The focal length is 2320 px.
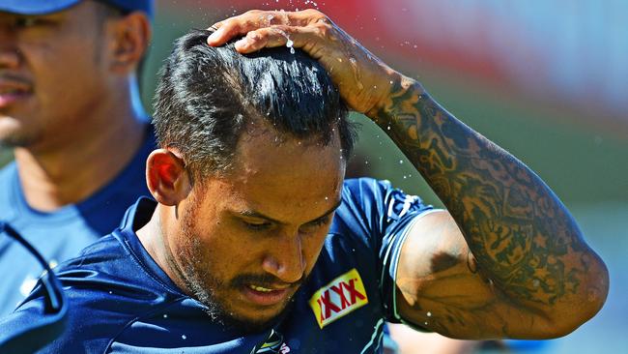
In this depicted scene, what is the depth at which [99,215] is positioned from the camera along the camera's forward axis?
8141mm

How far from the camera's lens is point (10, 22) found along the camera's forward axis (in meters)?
7.89

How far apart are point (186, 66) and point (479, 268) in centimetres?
98

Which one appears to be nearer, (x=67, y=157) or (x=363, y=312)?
(x=363, y=312)

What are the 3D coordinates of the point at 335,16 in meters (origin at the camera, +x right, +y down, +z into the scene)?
(0.16, -1.15, 16.66)

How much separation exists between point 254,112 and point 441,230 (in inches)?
38.7

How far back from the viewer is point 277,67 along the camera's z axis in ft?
17.5

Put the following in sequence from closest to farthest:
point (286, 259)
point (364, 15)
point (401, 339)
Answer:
point (286, 259) → point (401, 339) → point (364, 15)

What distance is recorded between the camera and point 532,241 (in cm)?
580

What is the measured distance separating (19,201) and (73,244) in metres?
0.60

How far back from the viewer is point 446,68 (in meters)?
18.7

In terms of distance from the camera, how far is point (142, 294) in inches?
225

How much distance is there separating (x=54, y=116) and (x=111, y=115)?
1.26 ft

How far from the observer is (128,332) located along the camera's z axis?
18.5 feet

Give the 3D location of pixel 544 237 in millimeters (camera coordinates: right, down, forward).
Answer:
(578, 151, 5824)

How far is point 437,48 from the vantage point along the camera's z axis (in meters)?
18.7

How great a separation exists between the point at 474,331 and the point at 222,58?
114cm

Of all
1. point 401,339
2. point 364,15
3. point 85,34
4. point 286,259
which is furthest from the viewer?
point 364,15

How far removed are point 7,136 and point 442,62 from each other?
36.2 ft

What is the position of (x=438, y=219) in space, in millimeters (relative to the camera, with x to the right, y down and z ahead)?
(332, 112, 6219)

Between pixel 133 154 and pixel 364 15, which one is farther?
pixel 364 15

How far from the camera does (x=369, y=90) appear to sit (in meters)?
5.64

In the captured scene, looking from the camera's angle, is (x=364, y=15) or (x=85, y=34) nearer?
(x=85, y=34)
